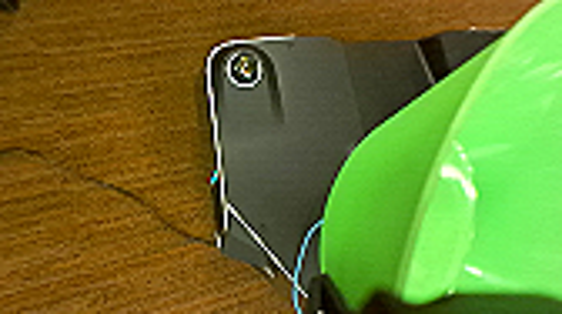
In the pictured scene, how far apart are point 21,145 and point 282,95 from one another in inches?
23.22

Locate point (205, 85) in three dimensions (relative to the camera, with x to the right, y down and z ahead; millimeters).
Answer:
(-114, -109, 460)

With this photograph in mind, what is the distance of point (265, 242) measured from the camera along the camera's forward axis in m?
0.41

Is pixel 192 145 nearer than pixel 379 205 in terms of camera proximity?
No

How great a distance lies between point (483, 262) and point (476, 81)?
13.1cm

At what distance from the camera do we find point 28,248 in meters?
0.64

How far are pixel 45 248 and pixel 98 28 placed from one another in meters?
0.50

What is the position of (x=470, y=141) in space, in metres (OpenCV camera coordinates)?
(0.106, -0.009, 0.171)

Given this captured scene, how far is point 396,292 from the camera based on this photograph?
96 mm

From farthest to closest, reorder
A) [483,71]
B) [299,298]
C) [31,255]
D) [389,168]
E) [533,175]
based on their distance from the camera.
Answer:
[31,255], [299,298], [533,175], [389,168], [483,71]

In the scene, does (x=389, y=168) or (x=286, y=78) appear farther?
(x=286, y=78)

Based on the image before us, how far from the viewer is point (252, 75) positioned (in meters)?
0.47

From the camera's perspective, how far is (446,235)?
0.18 metres

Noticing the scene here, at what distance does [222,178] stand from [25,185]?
1.682ft

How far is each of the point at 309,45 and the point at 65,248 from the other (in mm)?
651

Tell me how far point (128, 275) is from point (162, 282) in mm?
73

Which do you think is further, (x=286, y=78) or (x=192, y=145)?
(x=192, y=145)

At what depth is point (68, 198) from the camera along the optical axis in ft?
2.15

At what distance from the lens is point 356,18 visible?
868mm

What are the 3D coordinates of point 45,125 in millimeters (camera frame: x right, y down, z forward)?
(-512, -69, 659)

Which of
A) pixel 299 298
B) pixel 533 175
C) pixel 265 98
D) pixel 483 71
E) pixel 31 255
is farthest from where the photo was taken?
pixel 31 255

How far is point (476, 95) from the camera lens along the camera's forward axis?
0.10 m

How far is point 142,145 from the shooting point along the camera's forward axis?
69.5 cm
